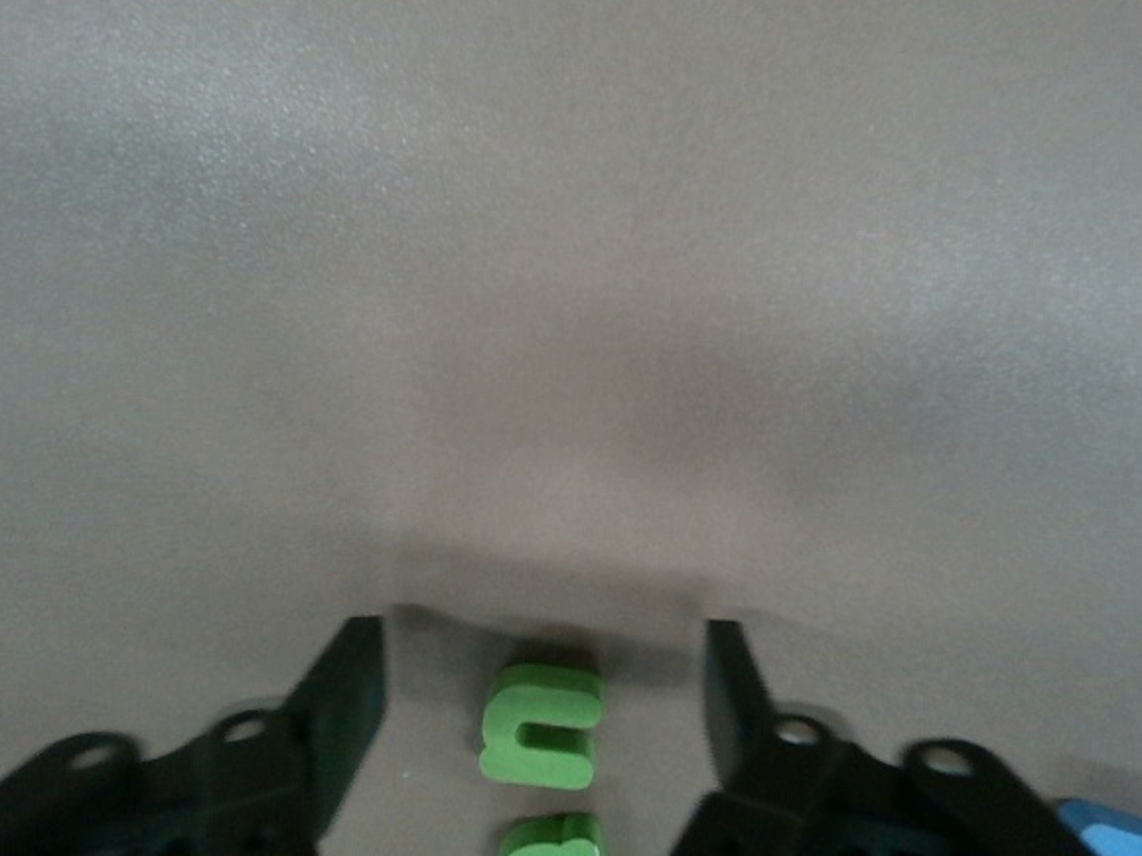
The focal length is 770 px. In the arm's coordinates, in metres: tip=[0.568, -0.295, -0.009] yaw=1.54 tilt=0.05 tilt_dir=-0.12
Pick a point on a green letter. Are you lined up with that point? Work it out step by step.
Green letter: at (541, 724)
Going straight down, the gripper lands at: (542, 680)
Offset right in the picture: about -0.001 m
Offset up in the picture: about -0.009 m
Picture right, in the arm's axes = (cos(yaw), sin(yaw)) = (cos(1.54), sin(1.54)) = (0.031, 1.000)
Picture up, in the arm's axes = (-sin(yaw), cos(yaw)) = (-1.000, 0.031)
Move = offset right * picture right + offset up * picture up = -0.001 * (0.031, 1.000) + (-0.009) * (-1.000, 0.031) = (0.009, -0.001) m
New position = tip + move = (0.568, -0.295) + (0.009, -0.001) = (0.577, -0.296) m
Distance to move = sqrt(0.009^2 + (-0.001)^2) = 0.009 m
Lined up (within 0.02 m)? 0.009 < 0.02, so yes
